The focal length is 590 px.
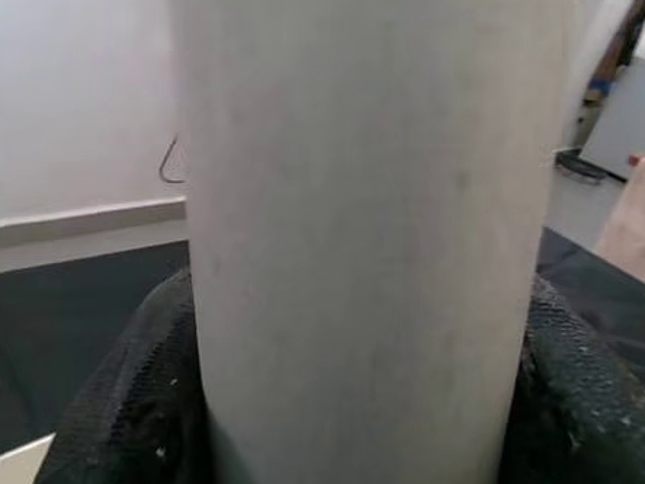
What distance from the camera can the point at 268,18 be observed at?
0.164 feet

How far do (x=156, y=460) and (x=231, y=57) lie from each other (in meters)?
0.04

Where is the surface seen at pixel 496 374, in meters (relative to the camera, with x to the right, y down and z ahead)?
(0.017, 0.013, 0.061)

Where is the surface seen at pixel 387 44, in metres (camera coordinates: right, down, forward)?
(0.005, -0.017, 0.049)

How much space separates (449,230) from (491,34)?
0.02 metres

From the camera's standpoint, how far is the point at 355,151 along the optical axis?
2.02 inches

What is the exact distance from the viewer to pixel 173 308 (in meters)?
0.07

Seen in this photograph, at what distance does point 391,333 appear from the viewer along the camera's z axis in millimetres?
55

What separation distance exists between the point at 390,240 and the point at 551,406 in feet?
0.09

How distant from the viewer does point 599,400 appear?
6.2 centimetres

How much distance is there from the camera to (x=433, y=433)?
5.9 centimetres

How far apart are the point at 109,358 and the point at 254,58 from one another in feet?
0.13

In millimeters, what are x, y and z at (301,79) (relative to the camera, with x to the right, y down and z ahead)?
(-2, -14, 50)

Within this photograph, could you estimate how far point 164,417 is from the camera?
6.1 cm

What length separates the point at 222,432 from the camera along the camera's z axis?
0.06 m

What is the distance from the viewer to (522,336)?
62mm
